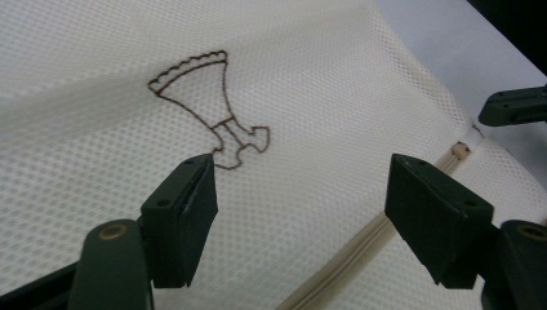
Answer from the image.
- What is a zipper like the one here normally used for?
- It is used to open and close an item made of fabric.
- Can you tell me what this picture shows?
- Dark gripper fingers are held over white mesh fabric with a brown stitched outline design and a tan zipper.
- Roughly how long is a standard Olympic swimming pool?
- An Olympic swimming pool is 50 metres long.
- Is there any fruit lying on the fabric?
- No, there isn't.
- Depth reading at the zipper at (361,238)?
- The depth is 0.179 m.
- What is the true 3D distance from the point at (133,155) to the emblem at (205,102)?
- Close to 0.054 m.
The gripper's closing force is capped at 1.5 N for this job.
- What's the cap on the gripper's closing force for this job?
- The closing force is capped at 1.5 N.
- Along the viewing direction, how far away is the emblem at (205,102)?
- I'd estimate 0.179 m.
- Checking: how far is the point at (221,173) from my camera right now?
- Somewhere near 0.163 m.
